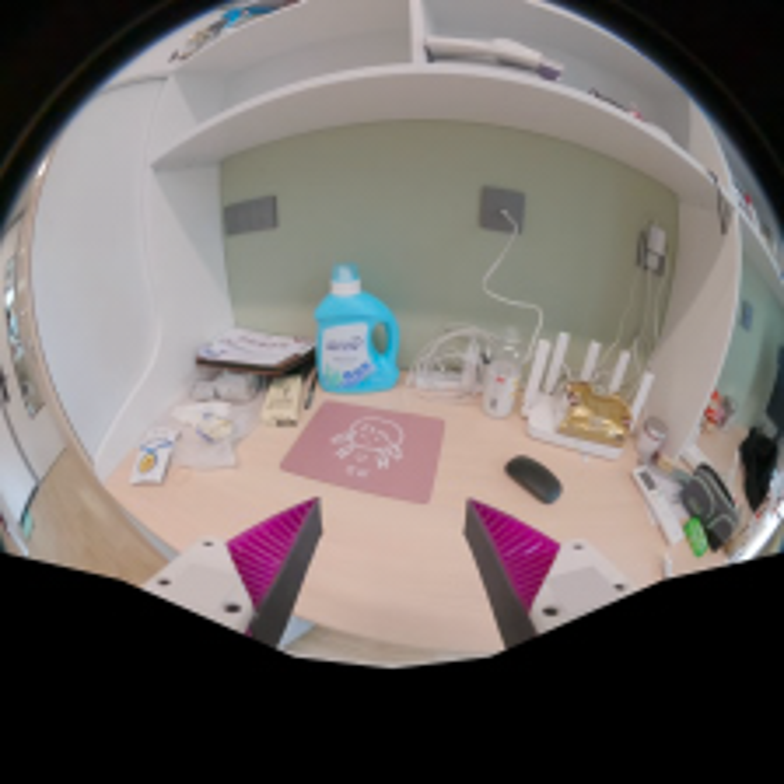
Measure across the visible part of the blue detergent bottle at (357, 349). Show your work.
Physical size ≈ 24.5 cm
Opposite edges: (357, 274), (357, 390)
Size in pixels = 390 − 274 = 116 px
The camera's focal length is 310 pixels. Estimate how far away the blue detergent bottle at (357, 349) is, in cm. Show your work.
Distance from the camera = focal length × physical size / size in pixels = 310 × 24.5 / 116 = 65.5 cm
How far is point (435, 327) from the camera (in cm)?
68.9
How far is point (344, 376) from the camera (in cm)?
65.3
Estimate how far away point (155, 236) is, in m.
0.447
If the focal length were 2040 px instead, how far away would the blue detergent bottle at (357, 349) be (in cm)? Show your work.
Distance from the camera = focal length × physical size / size in pixels = 2040 × 24.5 / 116 = 430.9 cm
